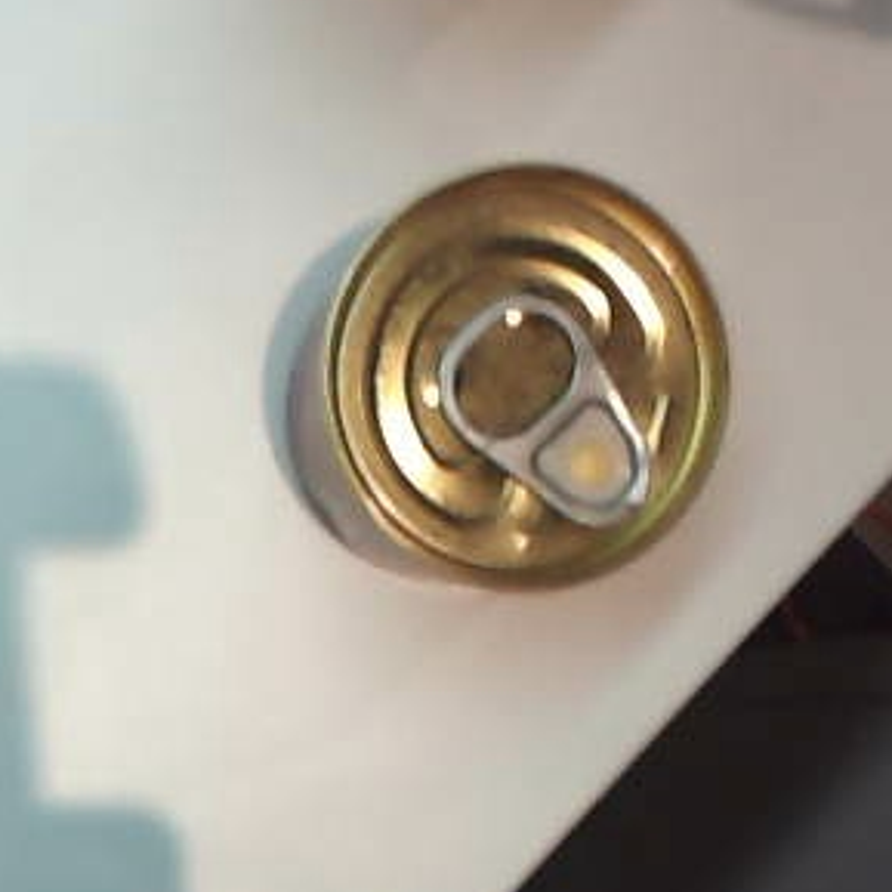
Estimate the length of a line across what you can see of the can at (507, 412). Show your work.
Physical size ≈ 5.4 cm
Opposite edges: (507, 168), (507, 587)
Size in the image = 587 - 168 = 419 px
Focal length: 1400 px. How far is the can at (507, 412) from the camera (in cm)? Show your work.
Depth = focal length * physical size / size in the image = 1400 * 5.4 / 419 = 18.0 cm
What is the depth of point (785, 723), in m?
0.703
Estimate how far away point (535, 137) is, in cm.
21.6
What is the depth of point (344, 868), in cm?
21.9
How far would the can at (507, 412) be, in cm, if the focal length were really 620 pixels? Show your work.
Depth = focal length * physical size / size in the image = 620 * 5.4 / 419 = 8.0 cm
